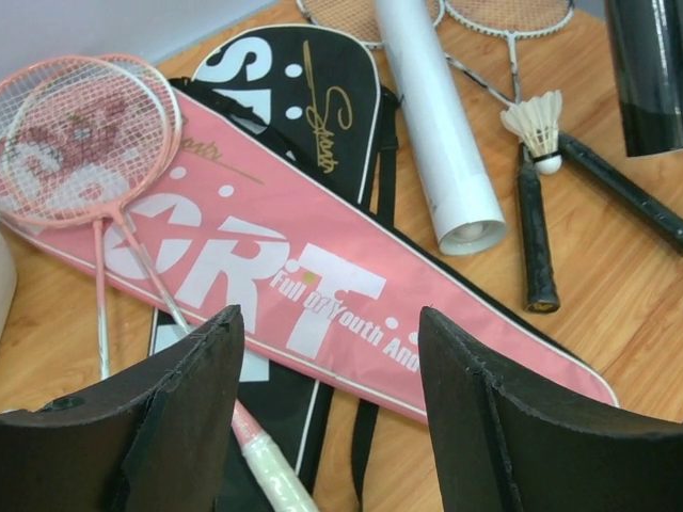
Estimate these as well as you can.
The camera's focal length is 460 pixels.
Prompt: Once the image is turned upside down by a half-turn rotation, is the shuttlecock on the right or left of the white racket handle?
Response: left

Prompt: Is a right pan the correct fix for the shuttlecock being off-centre?
Response: yes

Prompt: For a loop over y counting up from 0 in top-left-origin pixel coordinates, which is reached first, the white racket handle or the shuttlecock?
Response: the shuttlecock

Prompt: Measuring in pixels up from the bottom edge of the photo, is the shuttlecock at a lesser height than the white racket handle?
Response: no

